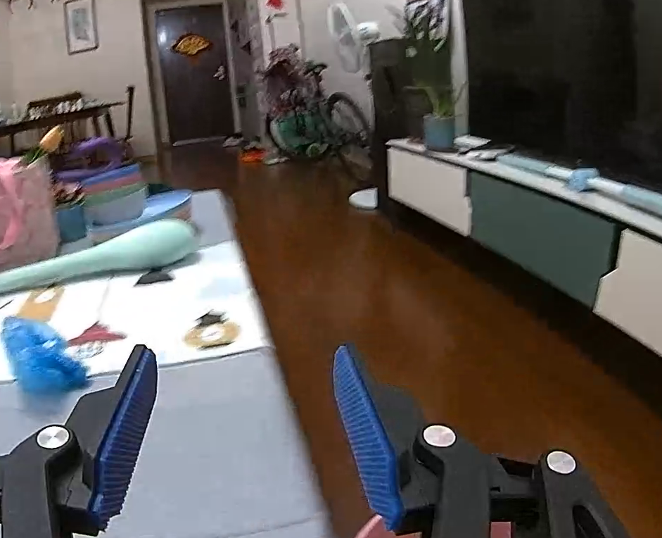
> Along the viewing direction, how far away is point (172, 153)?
Around 501.5 cm.
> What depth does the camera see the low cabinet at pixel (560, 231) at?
Around 99.5 cm.
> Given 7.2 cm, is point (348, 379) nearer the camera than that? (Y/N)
N.
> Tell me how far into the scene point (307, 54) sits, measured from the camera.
Around 372.6 cm.
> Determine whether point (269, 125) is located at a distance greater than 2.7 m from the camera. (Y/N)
Y.
